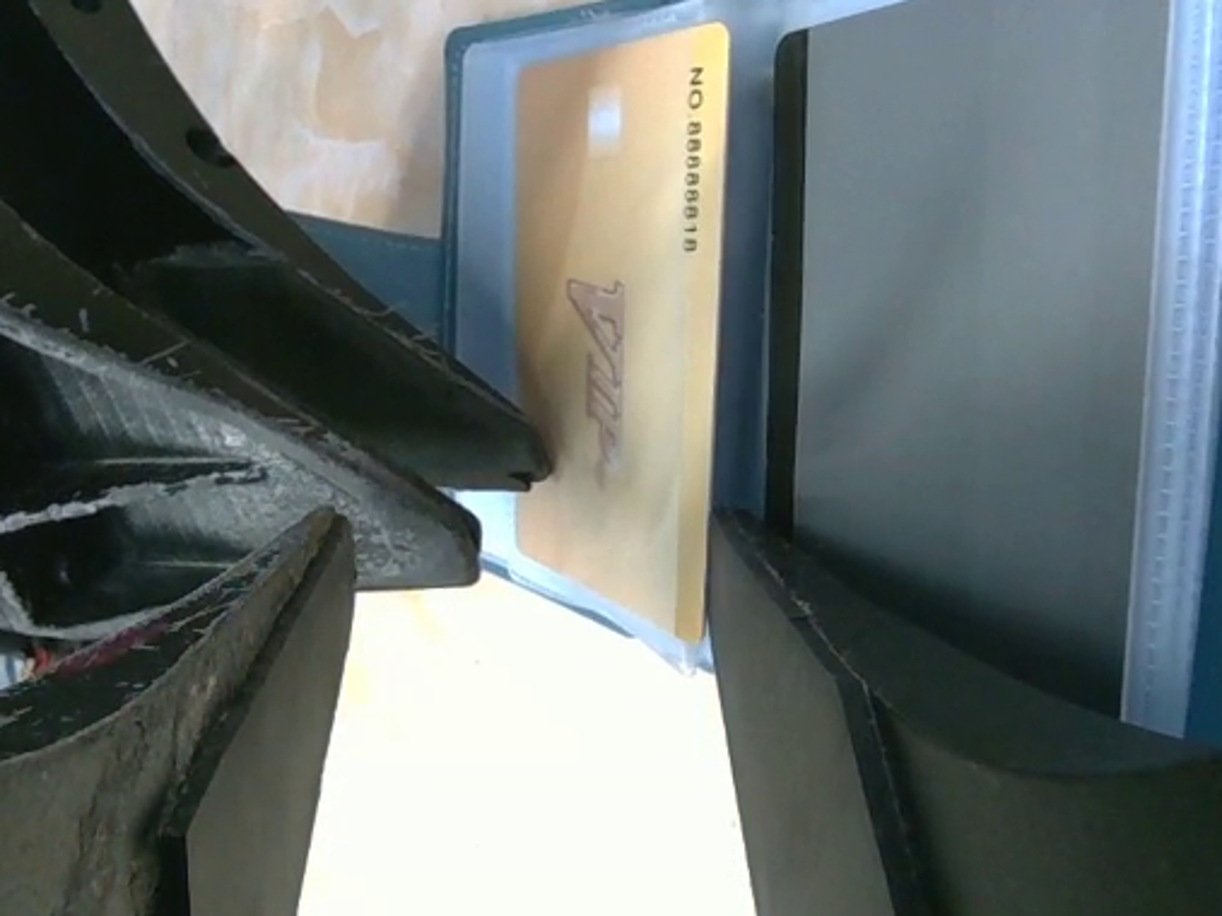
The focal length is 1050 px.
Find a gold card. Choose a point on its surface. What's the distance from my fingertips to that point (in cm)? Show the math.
Where the fingertips would meet: at (532, 527), depth ≈ 14.9 cm
Gold card: at (625, 104), depth ≈ 15.2 cm
Forward = object depth − fingertip depth = 15.2 − 14.9 = 0.3 cm
Right of the fingertips ≈ 1.3 cm
Down from the fingertips ≈ -6.1 cm
Total distance = √(forward² + right² + down²) = √(0.3² + 1.3² + (-6.1)²) = 6.2 cm
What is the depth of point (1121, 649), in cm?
9.7
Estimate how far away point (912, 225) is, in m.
0.115
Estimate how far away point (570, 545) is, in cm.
17.4
